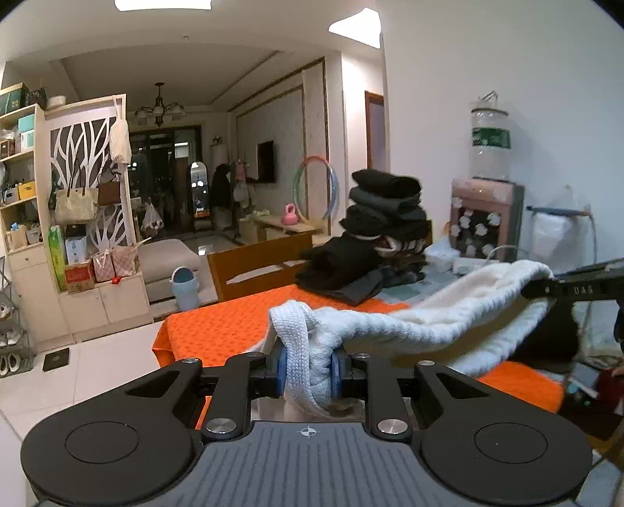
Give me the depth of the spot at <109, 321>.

around 2027 millimetres

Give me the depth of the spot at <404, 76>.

around 1311 millimetres

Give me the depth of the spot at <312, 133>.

around 3359 millimetres

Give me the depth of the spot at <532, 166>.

around 913 millimetres

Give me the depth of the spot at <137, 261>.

around 2163 millimetres

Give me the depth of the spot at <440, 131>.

around 1258 millimetres

